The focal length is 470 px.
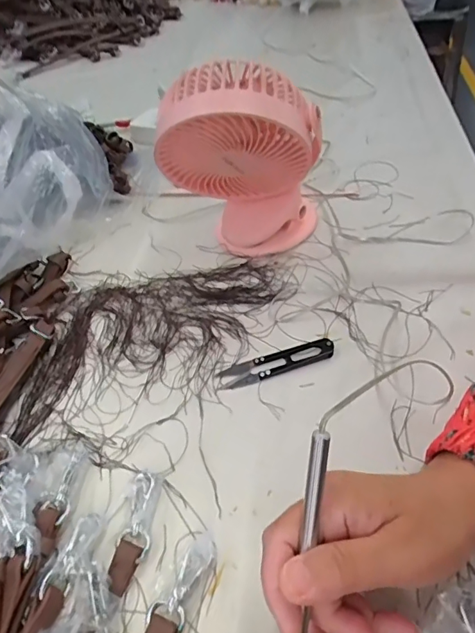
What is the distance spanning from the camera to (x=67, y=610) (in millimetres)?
284

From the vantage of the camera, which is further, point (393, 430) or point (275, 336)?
point (275, 336)

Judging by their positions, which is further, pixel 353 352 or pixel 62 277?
pixel 62 277

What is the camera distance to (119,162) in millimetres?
597

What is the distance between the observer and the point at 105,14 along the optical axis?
3.222ft

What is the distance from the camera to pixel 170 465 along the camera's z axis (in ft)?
1.15

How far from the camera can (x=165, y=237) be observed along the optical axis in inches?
20.68

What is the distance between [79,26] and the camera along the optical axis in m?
0.96

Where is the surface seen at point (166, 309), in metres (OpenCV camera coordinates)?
(-0.068, -0.007, 0.449)

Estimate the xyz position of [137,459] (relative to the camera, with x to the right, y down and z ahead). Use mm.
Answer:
(-75, 107, 352)

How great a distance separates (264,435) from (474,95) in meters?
1.83

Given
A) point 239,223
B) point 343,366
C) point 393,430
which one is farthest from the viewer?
point 239,223

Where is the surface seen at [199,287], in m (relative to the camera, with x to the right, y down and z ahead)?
(-0.037, -0.028, 0.458)

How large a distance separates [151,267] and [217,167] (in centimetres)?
12.5

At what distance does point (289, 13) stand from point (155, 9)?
305 mm

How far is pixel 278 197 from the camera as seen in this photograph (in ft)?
1.54

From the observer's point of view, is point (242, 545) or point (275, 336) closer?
point (242, 545)

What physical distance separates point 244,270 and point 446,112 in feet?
1.20

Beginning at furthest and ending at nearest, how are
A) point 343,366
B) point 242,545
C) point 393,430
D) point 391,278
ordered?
1. point 391,278
2. point 343,366
3. point 393,430
4. point 242,545

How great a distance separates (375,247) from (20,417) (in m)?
0.36

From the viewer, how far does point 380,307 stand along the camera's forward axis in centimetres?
43.7

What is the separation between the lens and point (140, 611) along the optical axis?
0.946ft

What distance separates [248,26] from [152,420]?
0.89 meters
